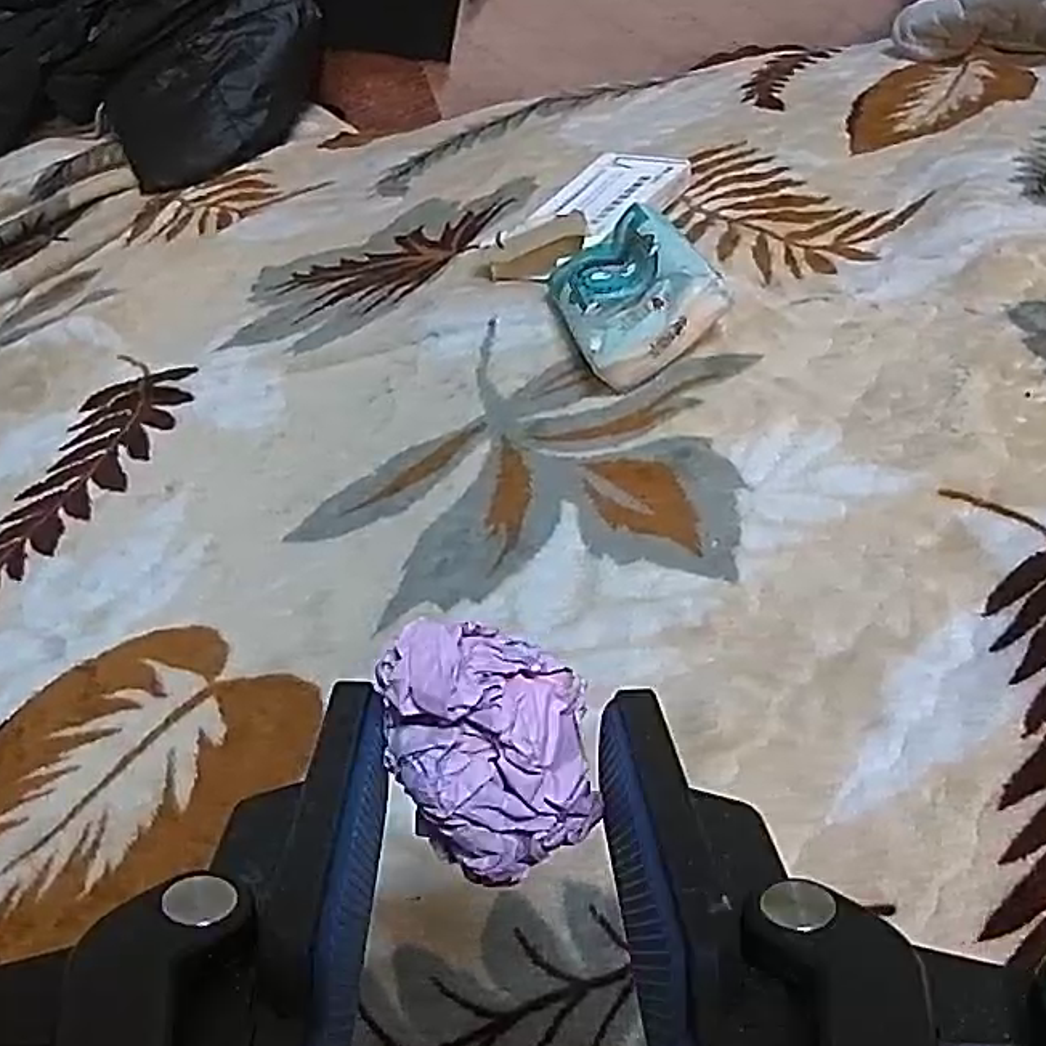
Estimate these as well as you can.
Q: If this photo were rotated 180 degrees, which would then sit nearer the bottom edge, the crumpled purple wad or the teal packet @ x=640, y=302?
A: The teal packet
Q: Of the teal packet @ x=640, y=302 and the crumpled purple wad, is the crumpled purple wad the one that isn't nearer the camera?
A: No
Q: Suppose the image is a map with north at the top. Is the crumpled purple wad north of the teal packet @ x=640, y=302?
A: No
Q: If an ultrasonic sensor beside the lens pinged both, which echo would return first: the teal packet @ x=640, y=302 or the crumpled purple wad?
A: The crumpled purple wad
